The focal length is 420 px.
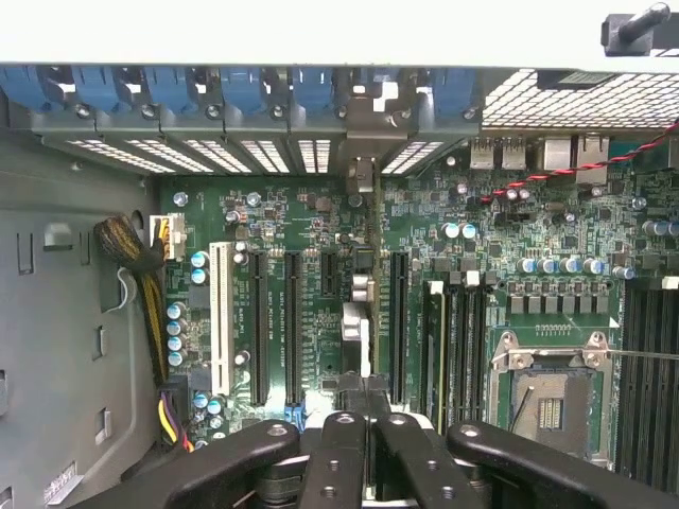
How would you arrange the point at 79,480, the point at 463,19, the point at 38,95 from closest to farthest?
the point at 463,19, the point at 38,95, the point at 79,480

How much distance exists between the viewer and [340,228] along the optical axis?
0.243 m

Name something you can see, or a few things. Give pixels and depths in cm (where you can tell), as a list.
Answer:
- CPU socket [552, 393]: 25.2 cm
- gpu [361, 312]

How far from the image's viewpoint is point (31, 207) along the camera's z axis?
0.464 feet

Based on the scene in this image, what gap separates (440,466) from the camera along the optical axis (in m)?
0.085

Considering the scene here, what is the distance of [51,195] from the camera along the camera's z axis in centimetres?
15.1

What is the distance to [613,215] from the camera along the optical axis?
0.248 meters

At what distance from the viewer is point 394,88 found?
0.131 meters

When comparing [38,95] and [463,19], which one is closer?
[463,19]

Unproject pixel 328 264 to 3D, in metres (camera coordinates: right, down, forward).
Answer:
(-0.006, 0.003, 0.238)

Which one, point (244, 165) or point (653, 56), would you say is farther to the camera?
point (244, 165)

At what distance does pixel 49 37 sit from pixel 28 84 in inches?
1.38

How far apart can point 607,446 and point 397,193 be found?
205 millimetres

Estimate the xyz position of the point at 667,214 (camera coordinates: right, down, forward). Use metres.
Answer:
(0.199, -0.027, 0.250)

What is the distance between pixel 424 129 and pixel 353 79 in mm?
28

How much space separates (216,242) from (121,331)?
0.225ft

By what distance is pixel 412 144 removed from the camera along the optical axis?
0.506ft

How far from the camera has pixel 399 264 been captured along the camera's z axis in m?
0.239
